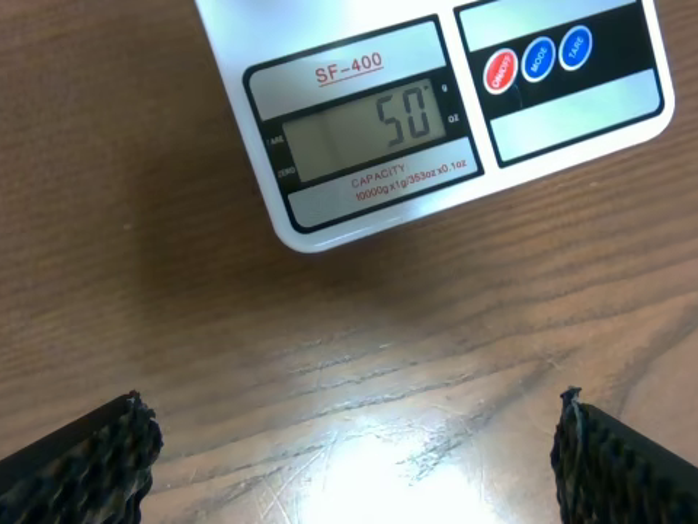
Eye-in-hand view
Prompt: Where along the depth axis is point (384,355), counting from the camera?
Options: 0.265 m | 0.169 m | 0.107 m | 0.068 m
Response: 0.169 m

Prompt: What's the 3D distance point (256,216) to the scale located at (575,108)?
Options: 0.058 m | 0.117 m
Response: 0.117 m

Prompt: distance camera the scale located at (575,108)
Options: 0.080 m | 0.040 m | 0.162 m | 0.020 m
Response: 0.162 m

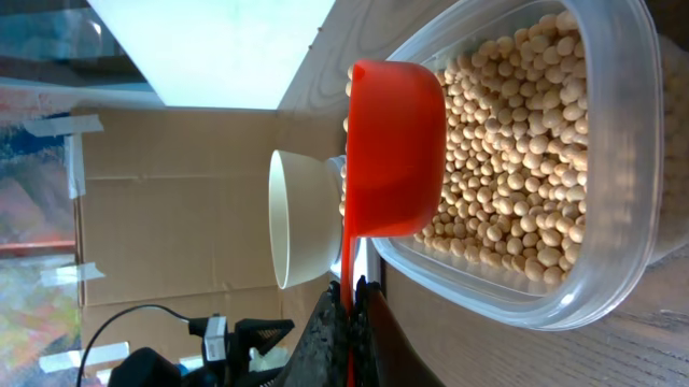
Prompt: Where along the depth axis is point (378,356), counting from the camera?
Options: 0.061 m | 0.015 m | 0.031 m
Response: 0.061 m

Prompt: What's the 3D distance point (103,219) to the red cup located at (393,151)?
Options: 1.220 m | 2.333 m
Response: 1.220 m

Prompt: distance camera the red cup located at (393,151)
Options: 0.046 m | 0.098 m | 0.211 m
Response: 0.098 m

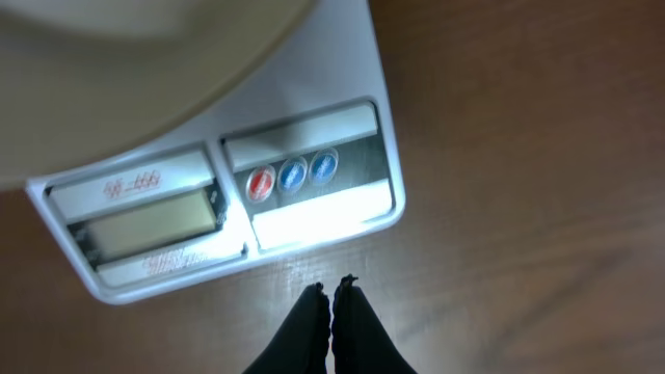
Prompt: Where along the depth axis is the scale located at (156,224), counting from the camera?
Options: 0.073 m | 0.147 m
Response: 0.147 m

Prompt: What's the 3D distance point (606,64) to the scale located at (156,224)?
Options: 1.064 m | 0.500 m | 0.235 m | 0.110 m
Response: 0.235 m

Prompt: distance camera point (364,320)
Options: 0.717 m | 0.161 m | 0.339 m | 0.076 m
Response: 0.076 m

